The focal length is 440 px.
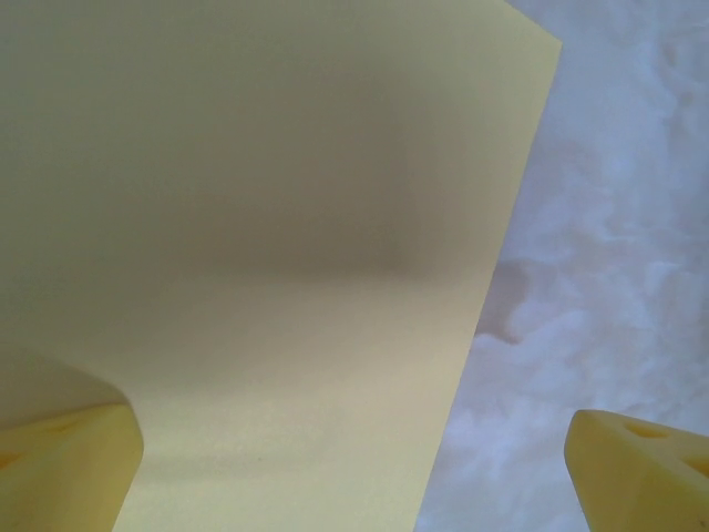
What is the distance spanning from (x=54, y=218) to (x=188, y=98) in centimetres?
3.3

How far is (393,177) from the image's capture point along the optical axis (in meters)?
0.109

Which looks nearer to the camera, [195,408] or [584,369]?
[195,408]

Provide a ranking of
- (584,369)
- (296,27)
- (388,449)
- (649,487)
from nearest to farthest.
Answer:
1. (649,487)
2. (296,27)
3. (388,449)
4. (584,369)

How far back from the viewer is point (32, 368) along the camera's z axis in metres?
0.082

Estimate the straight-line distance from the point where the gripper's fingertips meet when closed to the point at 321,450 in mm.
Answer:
30

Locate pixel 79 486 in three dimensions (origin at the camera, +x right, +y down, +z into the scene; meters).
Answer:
(-0.048, 0.039, 0.077)

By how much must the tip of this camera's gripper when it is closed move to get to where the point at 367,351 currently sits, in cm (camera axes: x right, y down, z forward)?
(0.5, -1.2, 2.4)

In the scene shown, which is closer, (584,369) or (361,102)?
(361,102)

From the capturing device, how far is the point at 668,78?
5.90 inches

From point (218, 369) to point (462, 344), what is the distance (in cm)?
7.3

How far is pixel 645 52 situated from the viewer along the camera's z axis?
0.141 meters

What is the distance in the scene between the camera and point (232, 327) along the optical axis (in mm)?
98

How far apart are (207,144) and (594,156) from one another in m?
0.122

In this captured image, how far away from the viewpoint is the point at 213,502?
0.107 m

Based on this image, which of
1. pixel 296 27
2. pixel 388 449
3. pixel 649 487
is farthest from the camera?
pixel 388 449

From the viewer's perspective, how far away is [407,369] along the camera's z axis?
0.125m

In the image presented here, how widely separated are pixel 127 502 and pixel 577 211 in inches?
5.99

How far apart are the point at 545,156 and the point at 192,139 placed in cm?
10.2

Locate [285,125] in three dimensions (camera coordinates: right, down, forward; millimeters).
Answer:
(-13, -31, 94)

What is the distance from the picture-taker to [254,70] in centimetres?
8.8

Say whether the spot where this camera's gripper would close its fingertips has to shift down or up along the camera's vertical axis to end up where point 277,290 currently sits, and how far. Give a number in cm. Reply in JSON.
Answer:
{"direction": "up", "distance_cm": 2.9}

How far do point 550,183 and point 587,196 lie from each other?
20mm

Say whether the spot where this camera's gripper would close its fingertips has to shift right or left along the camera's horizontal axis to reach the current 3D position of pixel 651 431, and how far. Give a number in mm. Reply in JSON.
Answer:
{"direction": "right", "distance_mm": 55}

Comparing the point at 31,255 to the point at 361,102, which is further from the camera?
the point at 361,102

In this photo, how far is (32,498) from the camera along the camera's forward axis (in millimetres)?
66

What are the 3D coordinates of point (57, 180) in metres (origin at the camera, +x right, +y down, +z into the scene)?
(-0.052, -0.016, 0.077)
